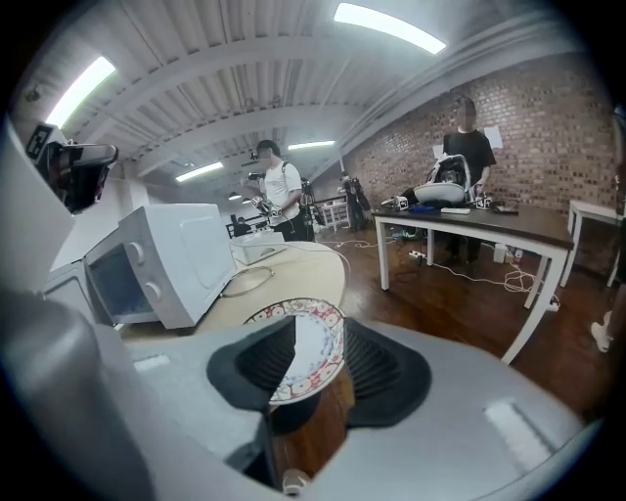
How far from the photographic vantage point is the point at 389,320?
0.96 metres

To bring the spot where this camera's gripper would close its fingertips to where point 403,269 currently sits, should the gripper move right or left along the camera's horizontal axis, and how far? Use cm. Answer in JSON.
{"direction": "right", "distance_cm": 96.5}

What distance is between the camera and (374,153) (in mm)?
3067

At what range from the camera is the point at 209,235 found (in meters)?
0.34

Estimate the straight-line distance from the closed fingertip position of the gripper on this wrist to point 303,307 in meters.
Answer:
0.14

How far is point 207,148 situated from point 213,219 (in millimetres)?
3894

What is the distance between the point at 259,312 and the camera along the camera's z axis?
0.23 m

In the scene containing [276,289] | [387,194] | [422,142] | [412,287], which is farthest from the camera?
[387,194]

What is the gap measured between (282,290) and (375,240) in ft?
8.34

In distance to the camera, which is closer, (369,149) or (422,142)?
(422,142)

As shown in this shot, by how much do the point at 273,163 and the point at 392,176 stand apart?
2.68 metres

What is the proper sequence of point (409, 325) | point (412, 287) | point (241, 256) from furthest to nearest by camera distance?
1. point (412, 287)
2. point (409, 325)
3. point (241, 256)

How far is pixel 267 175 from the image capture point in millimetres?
1318

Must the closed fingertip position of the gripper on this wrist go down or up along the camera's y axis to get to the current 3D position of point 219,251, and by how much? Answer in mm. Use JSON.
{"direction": "up", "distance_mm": 44}

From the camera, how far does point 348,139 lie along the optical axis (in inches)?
139.07

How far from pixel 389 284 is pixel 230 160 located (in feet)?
16.48

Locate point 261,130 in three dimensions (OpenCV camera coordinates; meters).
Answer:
(-1.252, -2.688, 2.727)

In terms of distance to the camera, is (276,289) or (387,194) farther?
(387,194)

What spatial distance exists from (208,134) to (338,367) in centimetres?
340.7

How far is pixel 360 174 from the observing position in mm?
3859

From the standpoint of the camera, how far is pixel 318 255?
487mm

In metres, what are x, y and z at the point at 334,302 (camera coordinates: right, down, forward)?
(0.030, 0.094, 0.246)

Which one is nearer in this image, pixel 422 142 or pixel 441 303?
pixel 441 303

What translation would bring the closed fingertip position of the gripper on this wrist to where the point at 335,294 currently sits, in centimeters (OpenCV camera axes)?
(4.1, 3.2, 16.4)

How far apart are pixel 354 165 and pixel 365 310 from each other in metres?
4.15

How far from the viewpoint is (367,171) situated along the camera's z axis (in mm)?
3552

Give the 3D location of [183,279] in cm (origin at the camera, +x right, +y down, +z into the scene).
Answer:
(-24.4, 5.6, 21.4)
